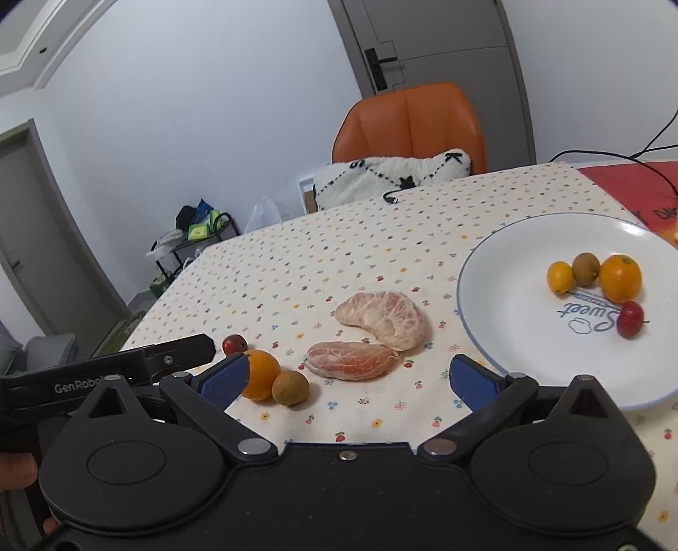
Q1. Of pixel <542, 82> and pixel <289, 45>, which sits deeper in the scene?
A1. Pixel <289, 45>.

Q2. Find the plate. Give the pixel, then the depth in m.
A2. <500, 339>, 0.20 metres

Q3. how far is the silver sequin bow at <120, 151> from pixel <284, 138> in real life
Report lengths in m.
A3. No silver sequin bow visible.

